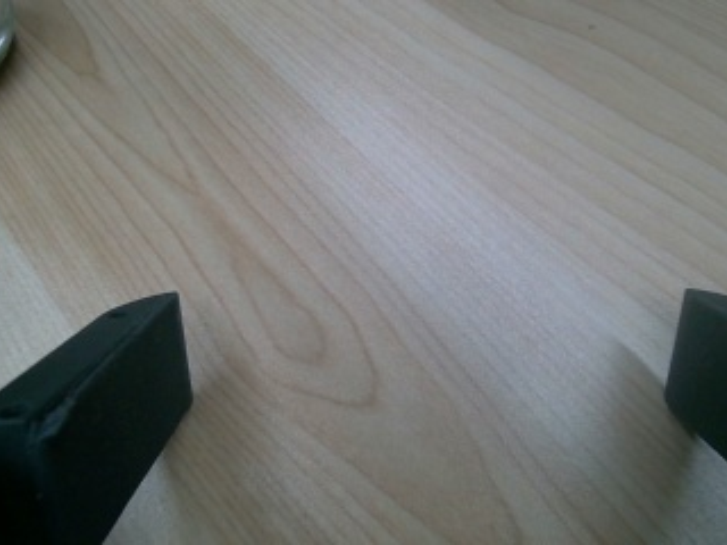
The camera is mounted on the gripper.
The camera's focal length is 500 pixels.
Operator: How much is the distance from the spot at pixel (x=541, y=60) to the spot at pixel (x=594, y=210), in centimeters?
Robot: 6.6 cm
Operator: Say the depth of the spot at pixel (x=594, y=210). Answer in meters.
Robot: 0.147 m
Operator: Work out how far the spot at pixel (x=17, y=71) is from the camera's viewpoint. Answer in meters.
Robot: 0.184 m
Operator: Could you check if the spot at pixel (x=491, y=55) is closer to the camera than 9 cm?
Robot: no
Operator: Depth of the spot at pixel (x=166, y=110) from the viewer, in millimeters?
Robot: 172 mm
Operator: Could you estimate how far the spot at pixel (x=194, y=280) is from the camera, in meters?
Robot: 0.142 m
